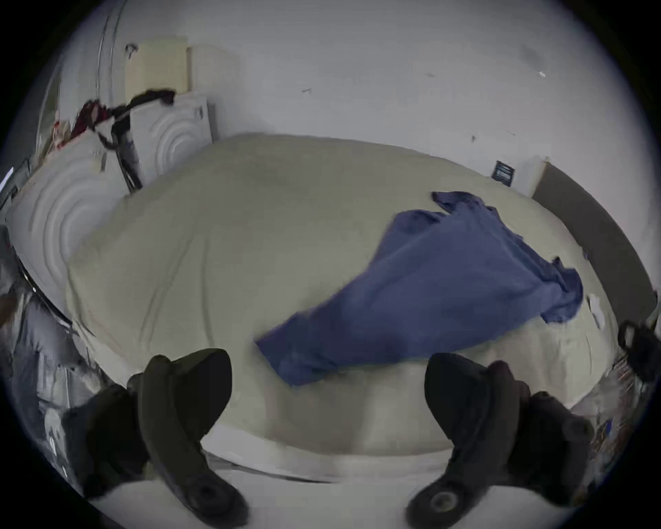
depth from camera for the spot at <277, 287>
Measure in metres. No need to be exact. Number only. 0.24
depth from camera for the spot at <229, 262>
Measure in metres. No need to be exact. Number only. 0.26
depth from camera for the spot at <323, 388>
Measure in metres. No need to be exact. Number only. 0.17
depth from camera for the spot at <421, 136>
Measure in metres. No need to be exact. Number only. 0.87
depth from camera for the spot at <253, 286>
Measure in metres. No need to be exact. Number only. 0.24
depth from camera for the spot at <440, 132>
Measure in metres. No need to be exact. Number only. 0.82
